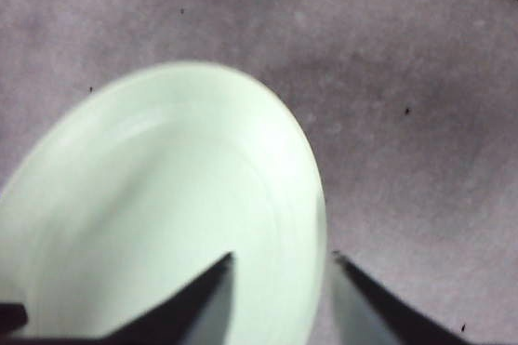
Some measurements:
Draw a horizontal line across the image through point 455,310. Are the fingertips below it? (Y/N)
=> N
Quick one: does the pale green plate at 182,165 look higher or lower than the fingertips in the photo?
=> Higher
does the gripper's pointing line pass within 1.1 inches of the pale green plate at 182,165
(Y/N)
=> N
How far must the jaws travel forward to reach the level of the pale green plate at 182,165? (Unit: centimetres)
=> Approx. 11.4 centimetres
